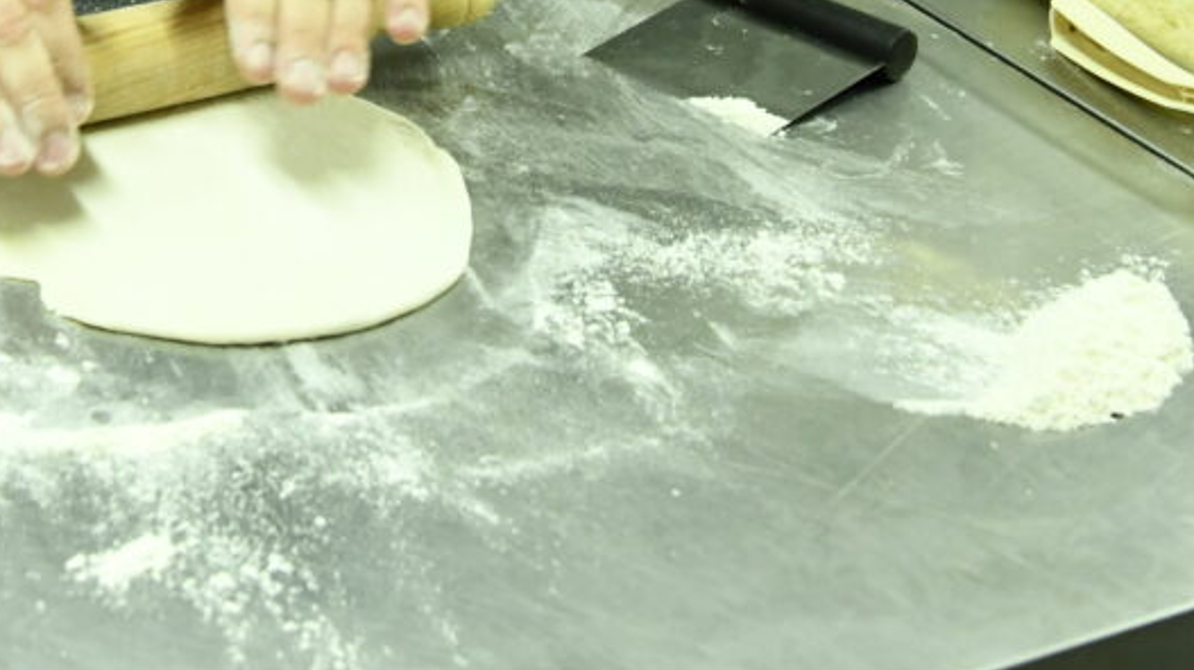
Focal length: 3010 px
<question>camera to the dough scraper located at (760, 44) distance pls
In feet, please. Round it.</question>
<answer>5</answer>
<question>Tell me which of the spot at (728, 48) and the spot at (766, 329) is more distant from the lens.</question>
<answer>spot at (728, 48)</answer>
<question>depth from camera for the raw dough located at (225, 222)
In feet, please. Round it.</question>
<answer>4</answer>
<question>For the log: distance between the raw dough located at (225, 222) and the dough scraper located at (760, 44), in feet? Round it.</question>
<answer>1</answer>
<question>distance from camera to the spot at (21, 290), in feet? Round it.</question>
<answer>4</answer>
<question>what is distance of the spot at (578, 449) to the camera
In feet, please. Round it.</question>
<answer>4</answer>
